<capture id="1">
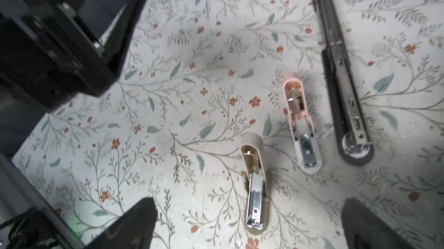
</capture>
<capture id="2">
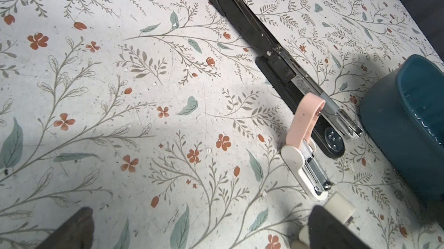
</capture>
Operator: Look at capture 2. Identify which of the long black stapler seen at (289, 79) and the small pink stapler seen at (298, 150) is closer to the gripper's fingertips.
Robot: the small pink stapler
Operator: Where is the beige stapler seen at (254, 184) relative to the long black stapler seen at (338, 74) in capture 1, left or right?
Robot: left
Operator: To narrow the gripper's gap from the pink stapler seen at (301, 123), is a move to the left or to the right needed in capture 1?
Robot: right
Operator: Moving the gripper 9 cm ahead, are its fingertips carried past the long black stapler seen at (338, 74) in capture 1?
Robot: nope
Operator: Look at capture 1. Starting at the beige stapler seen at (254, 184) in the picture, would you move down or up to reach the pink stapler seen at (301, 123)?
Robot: up
